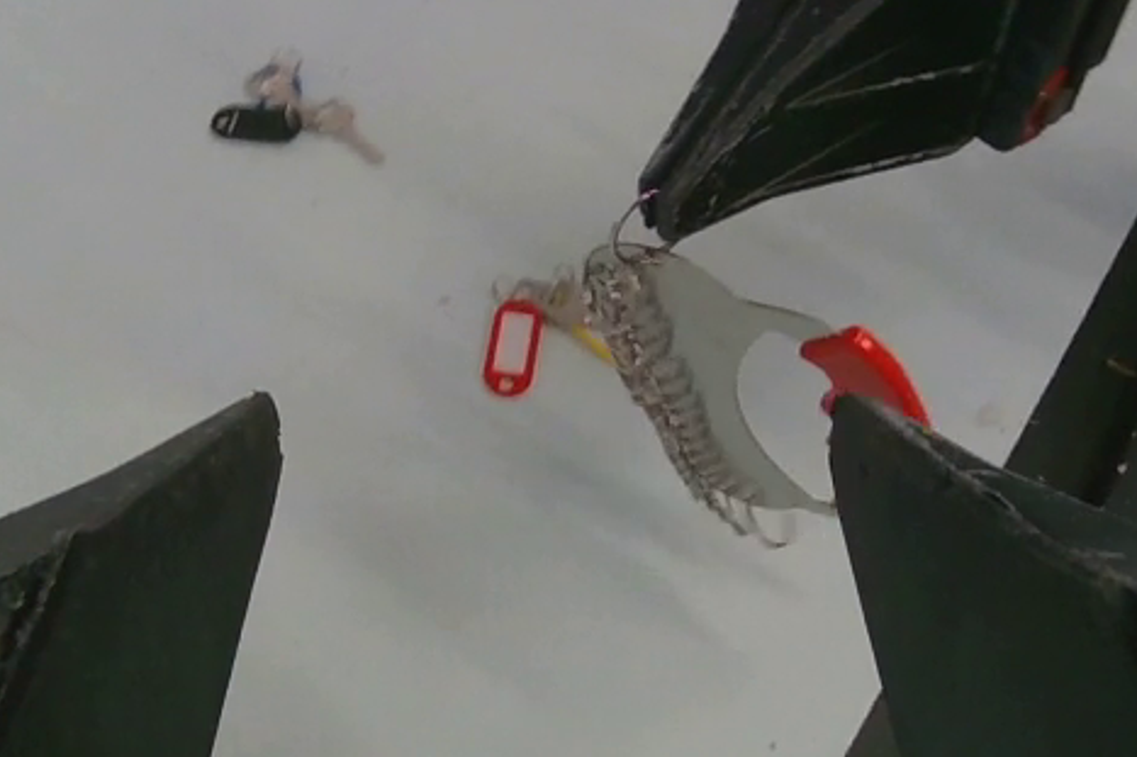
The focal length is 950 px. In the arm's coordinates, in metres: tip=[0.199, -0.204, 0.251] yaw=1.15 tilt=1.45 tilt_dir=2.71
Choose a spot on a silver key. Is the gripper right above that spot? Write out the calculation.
Silver key: at (327, 118)
Spot straight below the gripper: (524, 708)
Gap right in the image ≈ -0.107 m
Gap up in the image ≈ 0.287 m
Image right, in the arm's axes = (cos(yaw), sin(yaw)) = (cos(1.15), sin(1.15)) = (0.408, 0.913)
Image up, in the arm's axes = (-sin(yaw), cos(yaw)) = (-0.913, 0.408)
Move = gap right · image right + gap up · image up = -0.107 · (0.408, 0.913) + 0.287 · (-0.913, 0.408) = (-0.306, 0.019) m
Goal = tip + move = (0.199, -0.204) + (-0.306, 0.019) = (-0.107, -0.185) m
Length of the move = √((-0.306)² + 0.019²) = 0.307 m
Lined up (within 0.02 m)? 0.307 ≥ 0.02, so no
